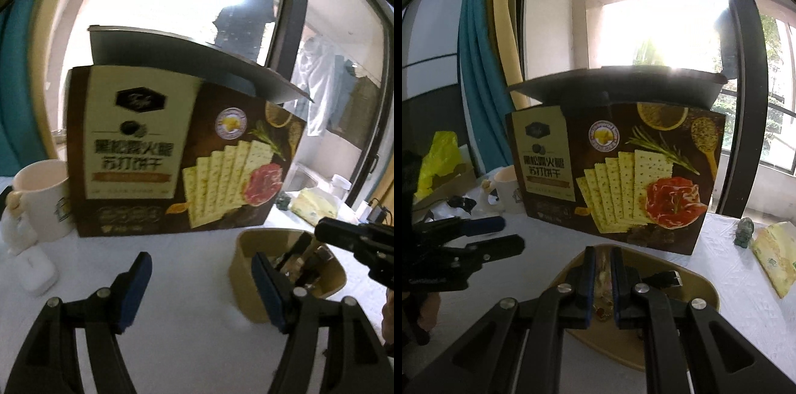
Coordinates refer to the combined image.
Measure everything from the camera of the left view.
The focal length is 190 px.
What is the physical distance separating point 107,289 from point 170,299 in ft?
0.420

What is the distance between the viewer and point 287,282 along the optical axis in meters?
0.080

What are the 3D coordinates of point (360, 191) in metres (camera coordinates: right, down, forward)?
(1.014, -0.055, 0.832)

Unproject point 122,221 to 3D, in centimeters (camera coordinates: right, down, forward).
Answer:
(-9.7, 3.1, 22.9)

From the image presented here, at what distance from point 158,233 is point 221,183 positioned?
0.114 metres

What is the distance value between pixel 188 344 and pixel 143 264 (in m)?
0.112

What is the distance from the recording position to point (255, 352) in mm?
136

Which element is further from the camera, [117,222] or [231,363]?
[117,222]

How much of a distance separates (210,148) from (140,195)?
0.101 meters

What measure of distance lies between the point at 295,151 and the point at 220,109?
162mm

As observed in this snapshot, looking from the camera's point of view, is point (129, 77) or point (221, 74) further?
point (221, 74)

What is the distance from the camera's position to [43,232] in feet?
0.591

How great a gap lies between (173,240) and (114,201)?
0.101m

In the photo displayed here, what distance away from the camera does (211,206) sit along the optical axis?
26.9cm

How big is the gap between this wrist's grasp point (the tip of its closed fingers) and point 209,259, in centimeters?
12.6

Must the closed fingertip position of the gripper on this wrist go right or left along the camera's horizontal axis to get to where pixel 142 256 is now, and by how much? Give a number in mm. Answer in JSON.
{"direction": "left", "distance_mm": 35}

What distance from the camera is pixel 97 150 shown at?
171mm

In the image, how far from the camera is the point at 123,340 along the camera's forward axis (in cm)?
12.5

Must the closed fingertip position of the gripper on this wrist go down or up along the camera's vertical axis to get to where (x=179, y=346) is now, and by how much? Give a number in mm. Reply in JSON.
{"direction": "down", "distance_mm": 99}

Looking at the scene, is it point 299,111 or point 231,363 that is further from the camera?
point 299,111

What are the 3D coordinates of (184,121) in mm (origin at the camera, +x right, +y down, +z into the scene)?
(-13, -80, 186)

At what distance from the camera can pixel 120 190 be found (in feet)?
0.673

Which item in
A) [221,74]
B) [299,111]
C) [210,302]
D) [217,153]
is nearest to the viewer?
[221,74]

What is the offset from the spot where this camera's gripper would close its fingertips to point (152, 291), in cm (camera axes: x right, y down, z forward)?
(-5.2, 6.2, 5.5)

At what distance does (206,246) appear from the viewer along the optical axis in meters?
0.266

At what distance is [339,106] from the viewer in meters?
0.998

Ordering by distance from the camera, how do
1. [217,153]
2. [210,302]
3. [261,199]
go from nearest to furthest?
[210,302] < [217,153] < [261,199]
